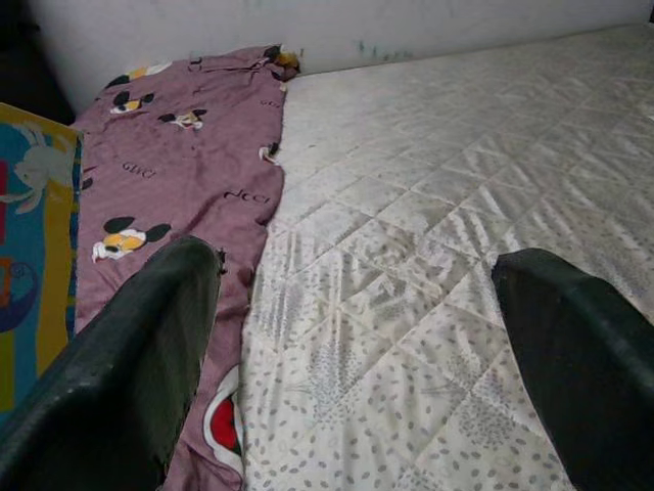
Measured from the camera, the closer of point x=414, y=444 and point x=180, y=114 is point x=414, y=444.
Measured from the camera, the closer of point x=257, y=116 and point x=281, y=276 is point x=281, y=276.
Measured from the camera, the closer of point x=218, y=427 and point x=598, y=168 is point x=218, y=427.
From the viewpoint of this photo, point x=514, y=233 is 61.5 cm away.
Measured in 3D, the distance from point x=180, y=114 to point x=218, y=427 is 89.7 cm.
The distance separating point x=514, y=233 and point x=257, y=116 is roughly 69.5 cm.
